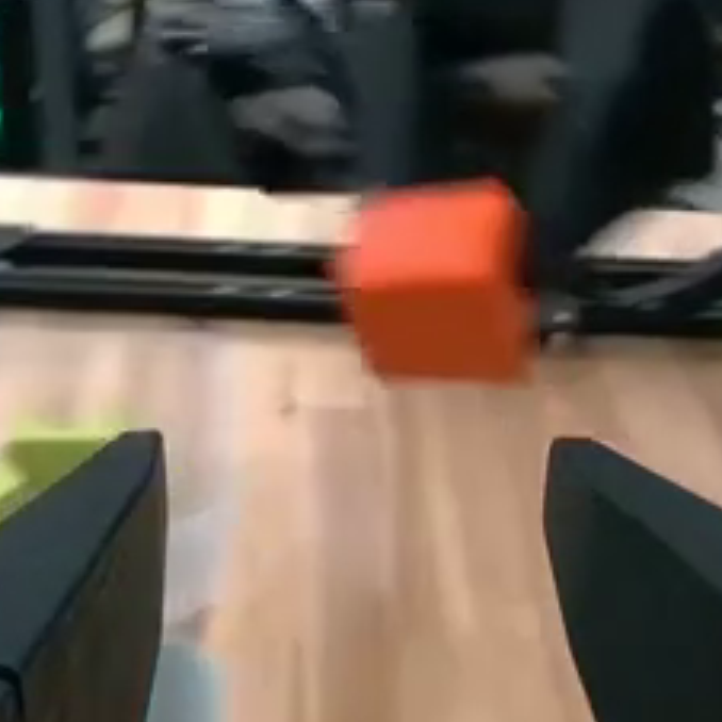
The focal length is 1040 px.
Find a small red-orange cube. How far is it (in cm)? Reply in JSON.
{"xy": [436, 301], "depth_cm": 21.7}
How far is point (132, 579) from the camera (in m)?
0.087
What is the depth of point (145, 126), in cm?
233.6
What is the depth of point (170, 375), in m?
0.673
